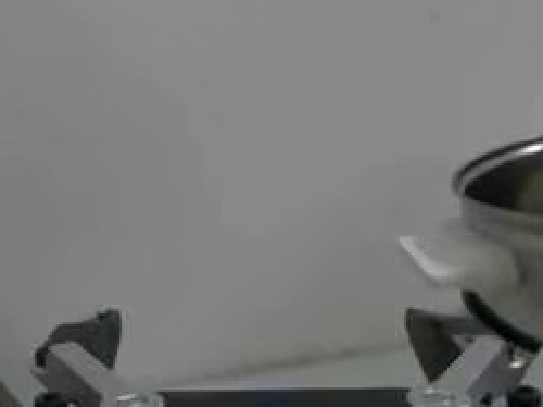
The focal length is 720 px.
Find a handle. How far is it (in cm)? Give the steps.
Location: (461, 260)
Edges: (422, 273), (498, 247)
Apparent size = √((498 - 422)² + (273 - 247)²) = 80 px
Physical size ≈ 4.2 cm
Depth = focal length · physical size / apparent size = 720 · 4.2 / 80 = 37.8 cm
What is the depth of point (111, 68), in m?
0.670
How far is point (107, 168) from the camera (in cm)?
68.6
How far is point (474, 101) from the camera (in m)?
0.700
